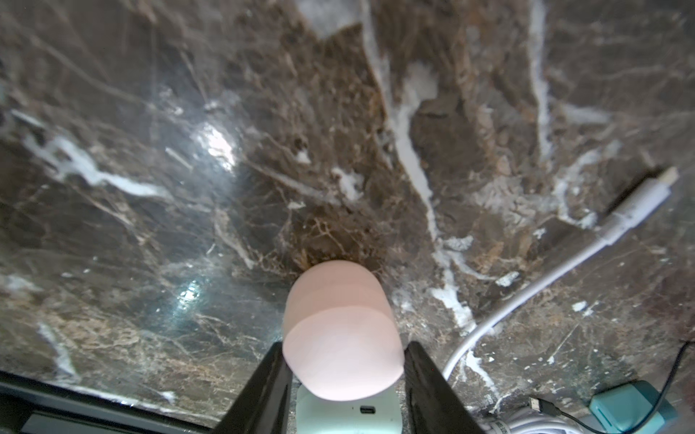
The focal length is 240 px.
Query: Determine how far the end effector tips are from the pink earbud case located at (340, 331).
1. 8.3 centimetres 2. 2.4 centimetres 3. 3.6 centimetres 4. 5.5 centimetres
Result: 2. 2.4 centimetres
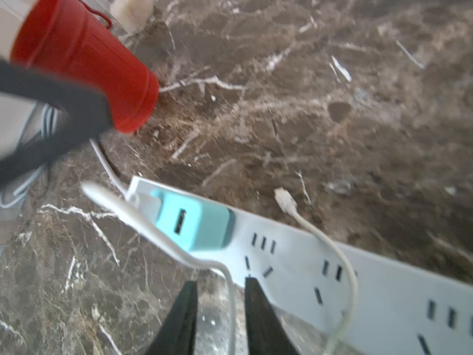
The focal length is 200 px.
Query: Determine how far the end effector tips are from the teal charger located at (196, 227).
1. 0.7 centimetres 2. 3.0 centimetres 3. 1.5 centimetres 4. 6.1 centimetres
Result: 2. 3.0 centimetres
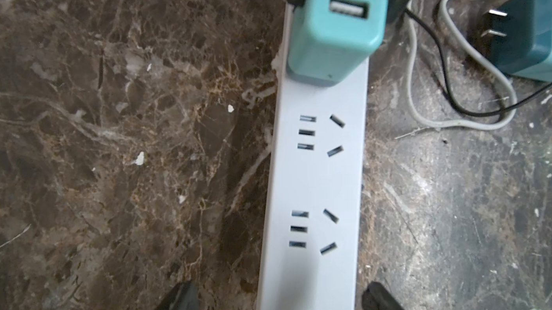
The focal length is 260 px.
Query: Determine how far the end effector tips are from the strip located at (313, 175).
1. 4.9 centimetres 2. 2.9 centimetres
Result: 1. 4.9 centimetres
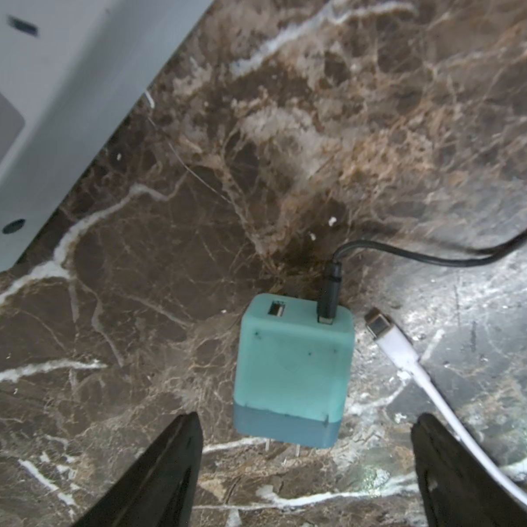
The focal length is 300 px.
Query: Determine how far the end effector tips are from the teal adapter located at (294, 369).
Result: 1.8 centimetres.
